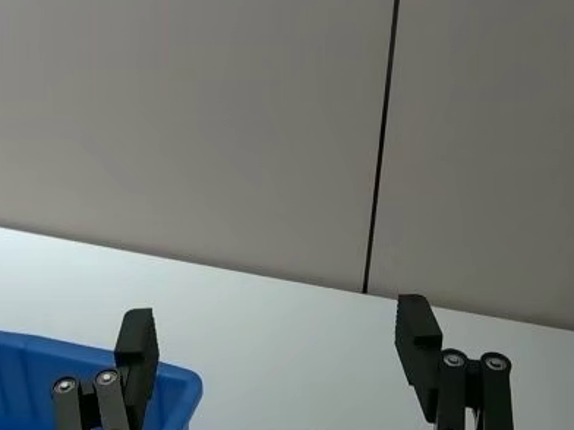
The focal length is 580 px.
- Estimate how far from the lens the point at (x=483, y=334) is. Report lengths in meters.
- Approximately 0.54 m.
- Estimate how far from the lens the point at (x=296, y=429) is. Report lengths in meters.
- Approximately 0.43 m.
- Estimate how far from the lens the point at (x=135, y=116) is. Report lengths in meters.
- Approximately 0.58 m.
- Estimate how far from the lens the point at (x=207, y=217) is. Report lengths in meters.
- Approximately 0.61 m.
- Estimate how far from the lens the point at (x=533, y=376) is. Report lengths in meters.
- Approximately 0.49 m.
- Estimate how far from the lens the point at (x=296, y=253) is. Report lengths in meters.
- Approximately 0.60 m.
